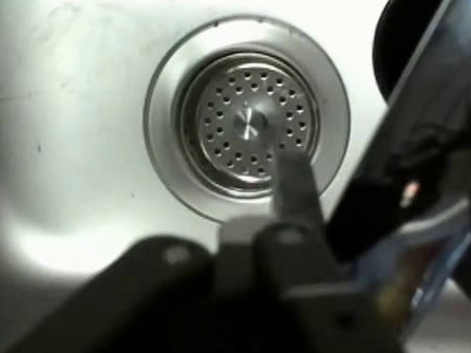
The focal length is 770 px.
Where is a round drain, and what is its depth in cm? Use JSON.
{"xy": [246, 98], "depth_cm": 45.8}
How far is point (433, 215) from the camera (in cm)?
15.7
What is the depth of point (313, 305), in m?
0.104
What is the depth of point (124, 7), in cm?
47.1
